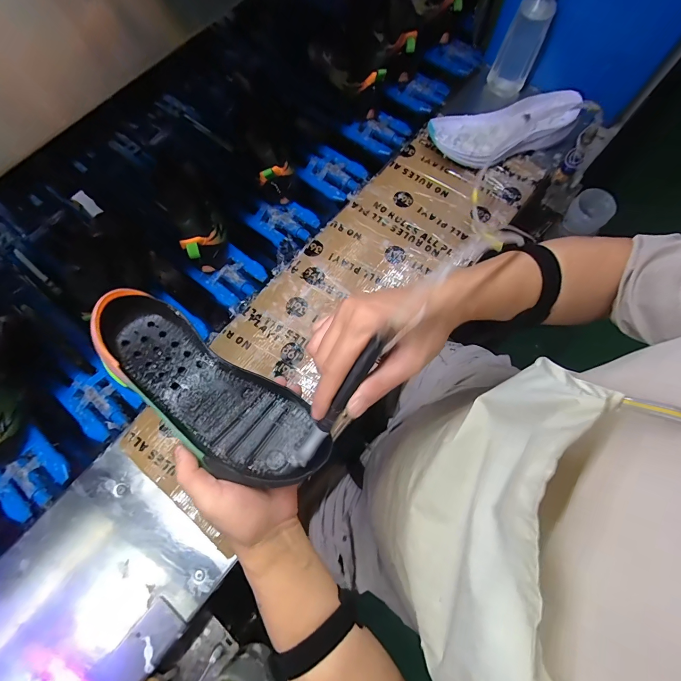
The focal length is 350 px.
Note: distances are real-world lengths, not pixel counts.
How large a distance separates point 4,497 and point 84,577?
18.7 cm

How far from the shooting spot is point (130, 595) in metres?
0.43

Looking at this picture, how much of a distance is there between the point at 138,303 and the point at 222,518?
22.0 centimetres

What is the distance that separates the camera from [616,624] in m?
0.17

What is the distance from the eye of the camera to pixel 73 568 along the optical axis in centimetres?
44.0

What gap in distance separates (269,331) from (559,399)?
0.39 metres

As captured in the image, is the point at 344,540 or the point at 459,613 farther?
the point at 344,540

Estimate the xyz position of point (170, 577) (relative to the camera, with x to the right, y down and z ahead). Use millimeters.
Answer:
(-214, 299, 437)

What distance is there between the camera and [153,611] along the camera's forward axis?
0.42 meters

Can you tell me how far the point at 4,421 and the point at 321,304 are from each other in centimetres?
47.8

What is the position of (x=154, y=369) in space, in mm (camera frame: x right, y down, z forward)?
(-176, 28, 329)

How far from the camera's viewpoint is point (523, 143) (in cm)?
62.2

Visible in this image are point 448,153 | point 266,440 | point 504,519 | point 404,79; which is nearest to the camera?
point 504,519

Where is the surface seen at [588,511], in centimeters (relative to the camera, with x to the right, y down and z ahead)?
(14.4, 9.9, 20.1)

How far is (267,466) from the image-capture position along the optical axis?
316 millimetres

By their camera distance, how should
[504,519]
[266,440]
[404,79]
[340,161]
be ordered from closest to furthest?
[504,519] < [266,440] < [340,161] < [404,79]

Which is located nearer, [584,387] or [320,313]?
[584,387]

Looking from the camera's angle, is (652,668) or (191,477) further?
(191,477)

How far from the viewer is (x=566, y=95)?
61.7 cm

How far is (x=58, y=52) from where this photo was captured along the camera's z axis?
1.640ft

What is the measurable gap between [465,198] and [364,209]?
0.18m

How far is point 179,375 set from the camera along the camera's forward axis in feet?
1.09

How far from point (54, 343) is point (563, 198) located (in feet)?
3.15
